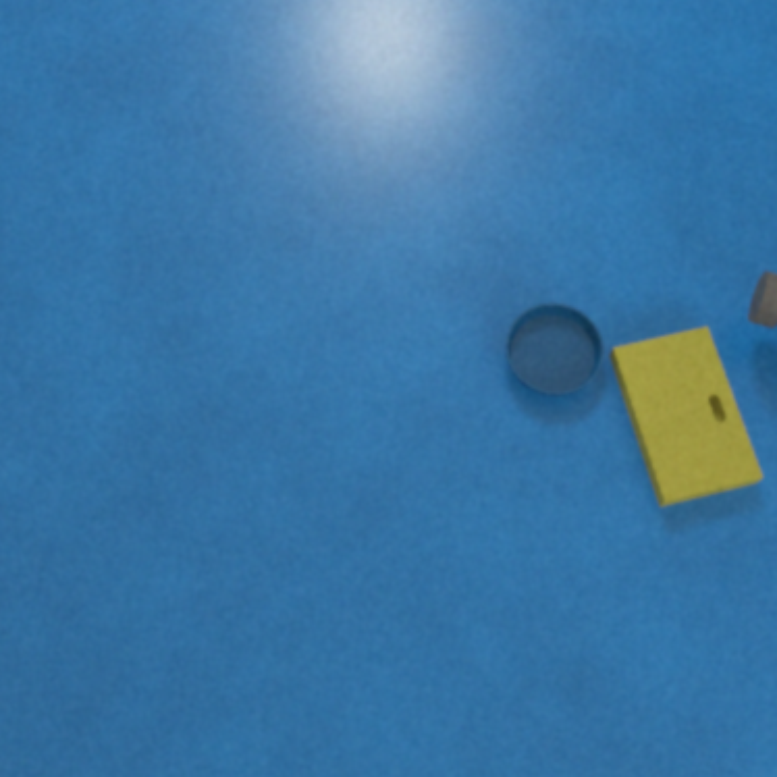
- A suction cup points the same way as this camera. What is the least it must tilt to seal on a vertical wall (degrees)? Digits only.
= 70
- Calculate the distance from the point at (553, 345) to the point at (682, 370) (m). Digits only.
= 0.074
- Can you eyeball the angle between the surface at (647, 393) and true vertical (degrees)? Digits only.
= 90
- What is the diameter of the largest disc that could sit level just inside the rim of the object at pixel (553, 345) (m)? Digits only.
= 0.053
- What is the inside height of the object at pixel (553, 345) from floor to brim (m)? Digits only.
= 0.009
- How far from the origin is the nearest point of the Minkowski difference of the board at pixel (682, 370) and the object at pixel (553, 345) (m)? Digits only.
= 0.005
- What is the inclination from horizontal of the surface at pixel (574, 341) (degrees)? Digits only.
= 0
